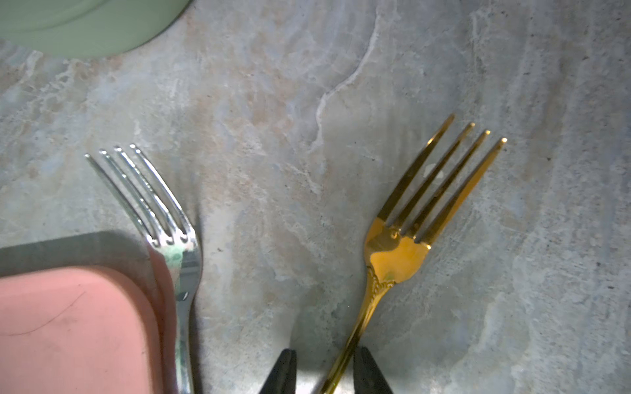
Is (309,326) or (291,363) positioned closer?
(291,363)

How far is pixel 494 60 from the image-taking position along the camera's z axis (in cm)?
8.9

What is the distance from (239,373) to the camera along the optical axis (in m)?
0.10

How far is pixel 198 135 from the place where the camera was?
9.5 cm

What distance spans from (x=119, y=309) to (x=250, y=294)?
0.06 meters

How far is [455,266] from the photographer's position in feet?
0.31

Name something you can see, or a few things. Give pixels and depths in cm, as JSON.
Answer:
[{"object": "pink tray", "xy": [68, 324], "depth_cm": 9.7}, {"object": "marble worktop", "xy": [273, 136], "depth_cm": 9.4}, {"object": "gold fork", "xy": [398, 252], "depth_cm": 9.2}, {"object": "silver fork", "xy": [171, 222], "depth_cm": 9.7}]

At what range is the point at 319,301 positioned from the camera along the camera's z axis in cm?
9.8

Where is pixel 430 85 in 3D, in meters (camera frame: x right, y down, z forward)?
(0.045, -0.042, 0.090)

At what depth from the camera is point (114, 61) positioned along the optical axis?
0.304 feet

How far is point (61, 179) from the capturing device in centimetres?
9.8

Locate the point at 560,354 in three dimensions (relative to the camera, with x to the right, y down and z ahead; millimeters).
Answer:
(104, 64, 95)

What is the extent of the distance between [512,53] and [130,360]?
19.9 centimetres

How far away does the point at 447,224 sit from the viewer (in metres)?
0.09

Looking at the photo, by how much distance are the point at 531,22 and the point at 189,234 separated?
16.3 centimetres
